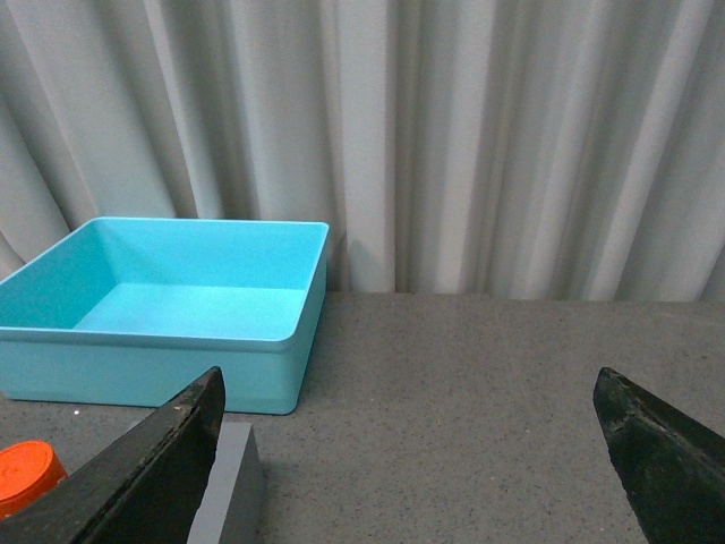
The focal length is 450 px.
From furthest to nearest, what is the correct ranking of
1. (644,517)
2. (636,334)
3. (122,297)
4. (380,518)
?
(122,297)
(636,334)
(380,518)
(644,517)

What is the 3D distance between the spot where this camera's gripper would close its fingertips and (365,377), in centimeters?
38.5

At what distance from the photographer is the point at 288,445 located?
40.3 cm

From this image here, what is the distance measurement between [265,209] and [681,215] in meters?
0.544

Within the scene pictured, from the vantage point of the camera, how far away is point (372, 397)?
1.484 ft

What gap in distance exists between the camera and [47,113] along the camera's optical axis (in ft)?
1.763

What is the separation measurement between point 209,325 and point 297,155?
23.6cm

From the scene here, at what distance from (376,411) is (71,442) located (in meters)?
0.281

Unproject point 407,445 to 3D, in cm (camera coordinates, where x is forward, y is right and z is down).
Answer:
(40.2, 3.9, 15.0)

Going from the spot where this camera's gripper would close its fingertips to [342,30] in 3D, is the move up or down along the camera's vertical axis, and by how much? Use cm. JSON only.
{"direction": "up", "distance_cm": 28.1}

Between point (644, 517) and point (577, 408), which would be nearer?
point (644, 517)

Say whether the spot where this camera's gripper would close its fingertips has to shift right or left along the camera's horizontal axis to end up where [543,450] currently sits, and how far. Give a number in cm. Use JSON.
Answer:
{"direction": "right", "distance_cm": 15.1}

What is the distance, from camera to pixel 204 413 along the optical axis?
0.285 feet

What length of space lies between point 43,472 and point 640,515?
33.6cm

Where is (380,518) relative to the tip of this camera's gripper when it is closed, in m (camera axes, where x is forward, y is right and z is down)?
(0.244, 0.005, 0.163)

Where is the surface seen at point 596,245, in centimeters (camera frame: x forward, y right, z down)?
(60.6, 31.5, -4.4)

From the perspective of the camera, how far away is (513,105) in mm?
533

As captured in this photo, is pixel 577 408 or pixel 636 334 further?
pixel 636 334

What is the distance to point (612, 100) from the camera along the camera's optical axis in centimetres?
51.8

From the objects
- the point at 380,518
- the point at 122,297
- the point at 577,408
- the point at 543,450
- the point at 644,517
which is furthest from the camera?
the point at 122,297

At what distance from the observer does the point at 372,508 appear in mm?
352

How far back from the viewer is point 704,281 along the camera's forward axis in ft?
1.998

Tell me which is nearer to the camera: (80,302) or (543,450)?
(543,450)

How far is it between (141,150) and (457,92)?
0.381 meters

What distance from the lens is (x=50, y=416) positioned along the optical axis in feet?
1.421

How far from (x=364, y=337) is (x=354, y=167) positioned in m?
0.204

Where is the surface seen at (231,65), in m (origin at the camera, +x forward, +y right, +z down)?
(0.515, -0.151, -0.244)
